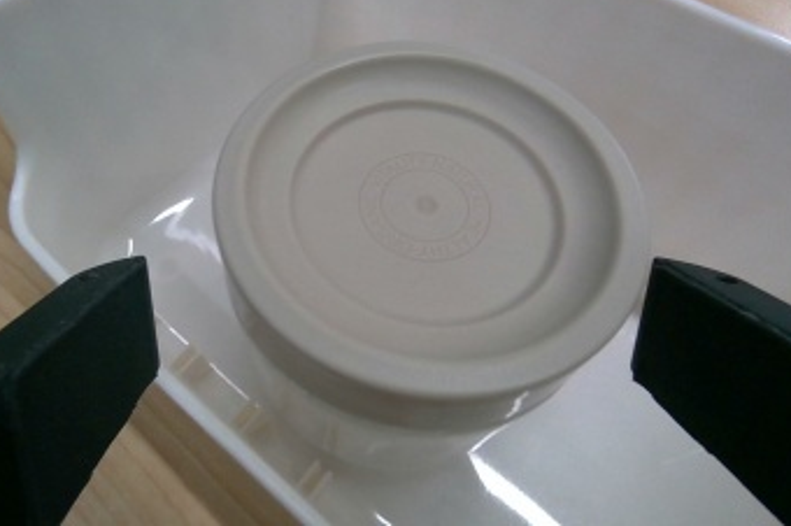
Q1. Depth comparison between the lid and the tray: which is farther?
A1. the tray

Q2. I'm curious how wide the lid is. Give it in inches.
A2. 3.0 inches

